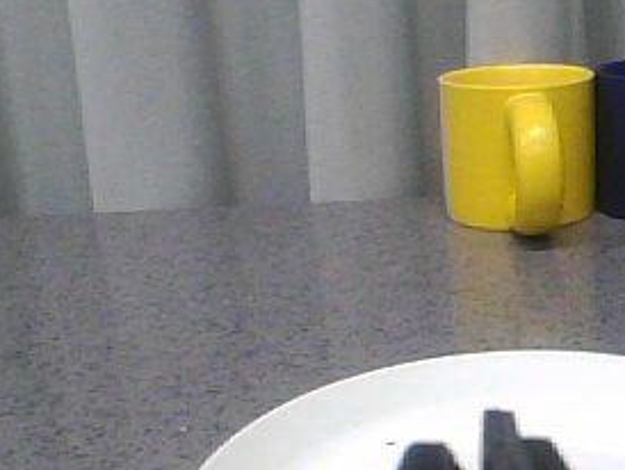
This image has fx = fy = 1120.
Prompt: Depth to the spot at pixel 71,17, please. Give it in metres. Number only.
Response: 0.696

Prompt: Not the pixel distance, the real one: how far is the spot at pixel 414,165 from the spot at pixel 384,92 in metres? Number only.
Response: 0.051

Prompt: What's the camera's distance to the spot at pixel 384,92 in metres? Number only.
Response: 0.691

Prompt: Say how far the spot at pixel 217,455 is from the spot at pixel 110,37. Give it in metres. Number only.
Response: 0.414

Prompt: What depth does the camera see the spot at pixel 414,165 at in metres? Number only.
Response: 0.708

Prompt: Estimate depth: the spot at pixel 110,172. Give it in metres. Number only.
Response: 0.723

